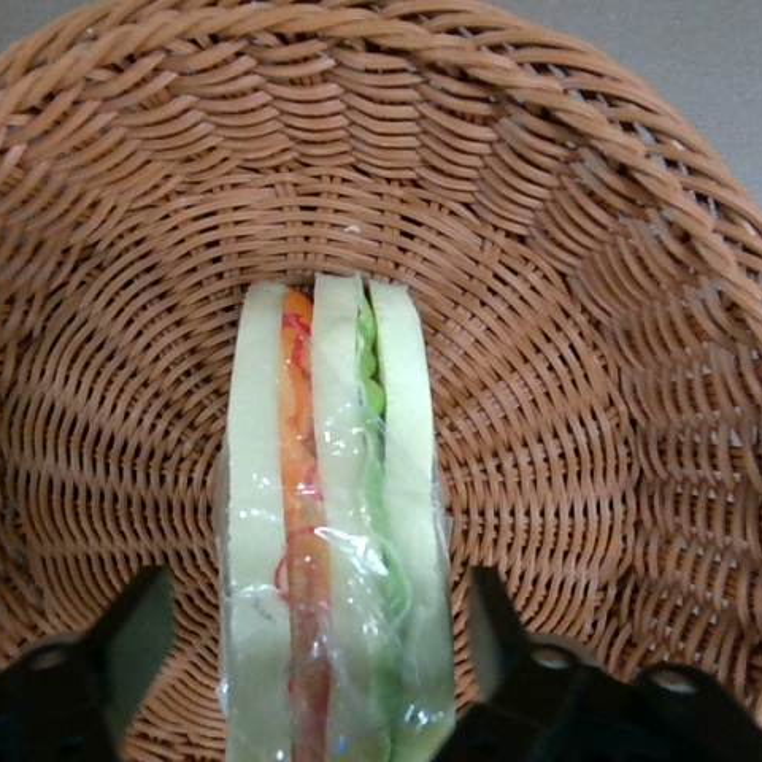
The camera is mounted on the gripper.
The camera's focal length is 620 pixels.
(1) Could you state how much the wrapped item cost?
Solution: I cannot tell what it cost, as the photo does not show its price.
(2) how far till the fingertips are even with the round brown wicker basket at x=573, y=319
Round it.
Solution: Close to 4 centimeters.
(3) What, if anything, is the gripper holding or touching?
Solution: The gripper does not appear to be holding anything, as its fingers are open with visible gaps on either side of the sandwich.
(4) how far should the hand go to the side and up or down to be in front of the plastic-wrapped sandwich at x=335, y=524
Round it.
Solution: Translate 0 centimeters to the right and 3 centimeters up.
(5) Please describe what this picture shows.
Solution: The picture shows a sandwich in clear plastic wrap, with orange and green layers of filling, lying in a brown wicker basket, with two dark gripper fingers at the bottom of the view.
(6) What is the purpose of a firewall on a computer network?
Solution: A firewall monitors network traffic and blocks connections that its security rules do not allow.
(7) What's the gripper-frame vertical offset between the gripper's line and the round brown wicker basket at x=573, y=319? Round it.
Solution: Move 7 centimeters up.
